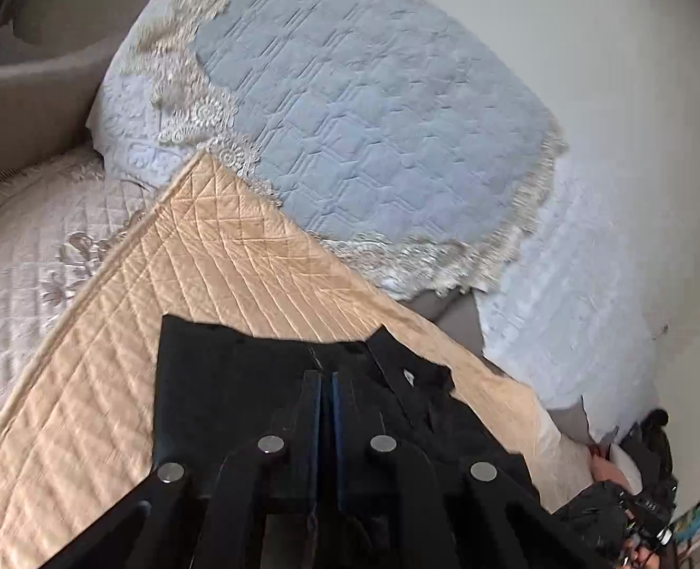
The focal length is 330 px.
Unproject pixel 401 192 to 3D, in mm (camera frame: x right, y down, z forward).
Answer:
(76, -135, 460)

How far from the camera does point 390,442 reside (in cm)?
7.6

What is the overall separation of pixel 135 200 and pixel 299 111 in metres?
0.25

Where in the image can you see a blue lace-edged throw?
(356, 106)

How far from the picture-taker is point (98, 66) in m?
0.27

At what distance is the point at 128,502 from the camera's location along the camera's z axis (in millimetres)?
46

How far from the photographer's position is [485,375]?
661 millimetres

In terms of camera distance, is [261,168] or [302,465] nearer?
[302,465]

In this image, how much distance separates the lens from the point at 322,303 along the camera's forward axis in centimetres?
44.8

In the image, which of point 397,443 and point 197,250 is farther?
point 197,250

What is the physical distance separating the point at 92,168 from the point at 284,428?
0.45 meters

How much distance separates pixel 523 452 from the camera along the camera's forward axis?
22.28 inches

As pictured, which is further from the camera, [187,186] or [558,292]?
[558,292]

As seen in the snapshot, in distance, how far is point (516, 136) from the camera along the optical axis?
0.48 m

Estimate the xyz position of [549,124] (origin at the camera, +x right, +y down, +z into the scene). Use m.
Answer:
(0.405, -0.320, 0.501)

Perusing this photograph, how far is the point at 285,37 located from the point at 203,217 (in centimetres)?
27.8

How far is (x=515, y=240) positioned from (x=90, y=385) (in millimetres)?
670

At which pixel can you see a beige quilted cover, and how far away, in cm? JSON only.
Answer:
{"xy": [235, 269], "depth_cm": 36.5}

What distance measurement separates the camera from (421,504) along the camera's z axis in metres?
0.05
